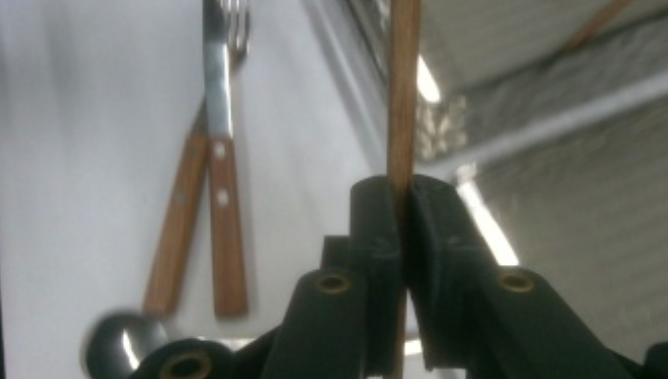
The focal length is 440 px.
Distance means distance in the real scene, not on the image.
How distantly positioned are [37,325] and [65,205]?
66 mm

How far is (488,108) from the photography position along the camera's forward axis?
19.1 centimetres

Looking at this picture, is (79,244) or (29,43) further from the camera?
(29,43)

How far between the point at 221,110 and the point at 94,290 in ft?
0.396

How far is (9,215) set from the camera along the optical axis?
26.5cm

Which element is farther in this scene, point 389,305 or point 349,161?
point 349,161

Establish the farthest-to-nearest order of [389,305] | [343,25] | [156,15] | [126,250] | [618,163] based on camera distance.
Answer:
[156,15]
[343,25]
[126,250]
[618,163]
[389,305]

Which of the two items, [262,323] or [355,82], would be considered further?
[355,82]

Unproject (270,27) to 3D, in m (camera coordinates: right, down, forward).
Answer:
(-0.040, -0.103, 0.279)

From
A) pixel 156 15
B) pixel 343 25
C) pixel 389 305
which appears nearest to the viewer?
pixel 389 305

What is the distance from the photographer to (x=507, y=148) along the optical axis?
0.235 m

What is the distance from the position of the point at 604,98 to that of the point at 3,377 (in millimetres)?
357

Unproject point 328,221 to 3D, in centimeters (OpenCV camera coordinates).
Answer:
(-0.2, 1.7, 23.9)

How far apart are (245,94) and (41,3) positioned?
0.167 metres

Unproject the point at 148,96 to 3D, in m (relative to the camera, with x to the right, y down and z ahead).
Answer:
(-0.113, -0.057, 0.276)

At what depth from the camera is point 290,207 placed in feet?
0.801

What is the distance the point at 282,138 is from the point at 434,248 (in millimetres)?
195

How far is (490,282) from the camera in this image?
6.6 cm

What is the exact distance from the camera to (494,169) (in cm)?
23.3

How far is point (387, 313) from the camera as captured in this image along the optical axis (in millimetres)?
70

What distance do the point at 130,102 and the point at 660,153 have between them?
30.5 cm

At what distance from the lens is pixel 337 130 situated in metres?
0.253

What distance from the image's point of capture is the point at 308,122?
257 mm
